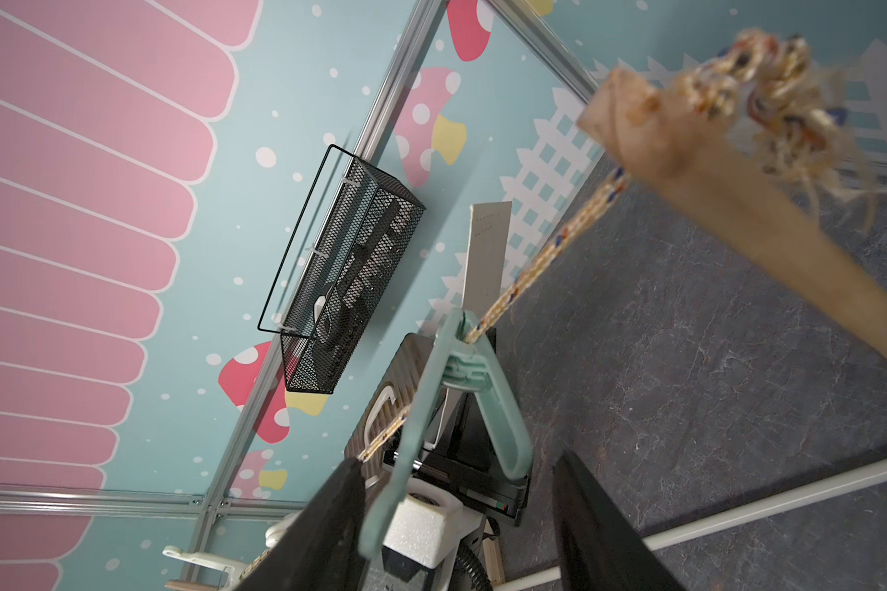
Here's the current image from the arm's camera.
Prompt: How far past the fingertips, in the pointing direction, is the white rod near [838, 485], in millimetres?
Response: around 139 mm

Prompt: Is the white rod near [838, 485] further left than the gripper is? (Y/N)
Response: N

